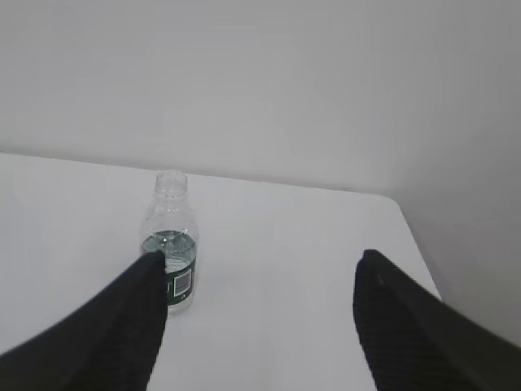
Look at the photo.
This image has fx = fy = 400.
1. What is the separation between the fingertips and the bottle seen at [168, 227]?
roughly 28.4 cm
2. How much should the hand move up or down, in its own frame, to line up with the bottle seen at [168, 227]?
down by 12.9 cm
